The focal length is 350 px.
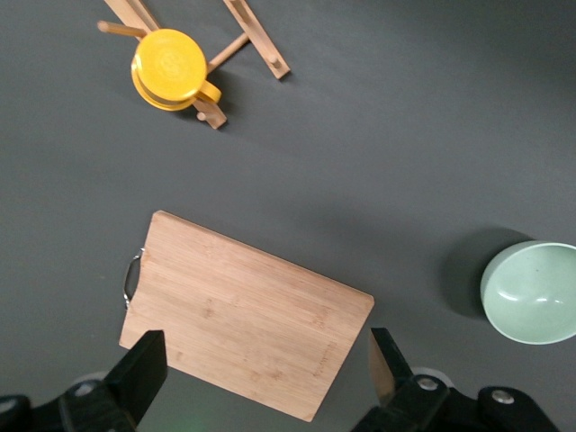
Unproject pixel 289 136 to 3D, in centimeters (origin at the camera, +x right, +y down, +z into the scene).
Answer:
(-0.2, -10.7, 44.9)

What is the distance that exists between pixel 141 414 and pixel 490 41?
478mm

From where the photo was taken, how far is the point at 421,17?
396 millimetres

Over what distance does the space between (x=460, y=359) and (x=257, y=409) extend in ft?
1.078

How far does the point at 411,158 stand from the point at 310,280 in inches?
8.24

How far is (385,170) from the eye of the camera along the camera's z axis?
44.7 centimetres

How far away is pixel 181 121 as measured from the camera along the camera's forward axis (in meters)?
0.458

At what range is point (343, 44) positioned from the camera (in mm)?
413

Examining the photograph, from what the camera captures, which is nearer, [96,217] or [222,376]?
[96,217]

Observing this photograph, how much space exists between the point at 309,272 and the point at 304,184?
123 mm

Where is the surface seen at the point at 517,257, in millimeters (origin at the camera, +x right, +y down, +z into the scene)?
(297, 50, 452)

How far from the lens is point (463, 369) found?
0.513 meters

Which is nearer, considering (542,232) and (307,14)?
(307,14)

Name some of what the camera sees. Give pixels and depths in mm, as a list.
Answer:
- cutting board [243, 310]: 511 mm

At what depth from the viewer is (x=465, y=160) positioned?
17.08 inches

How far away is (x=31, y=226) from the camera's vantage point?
52.4 cm

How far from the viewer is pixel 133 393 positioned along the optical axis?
0.120 m
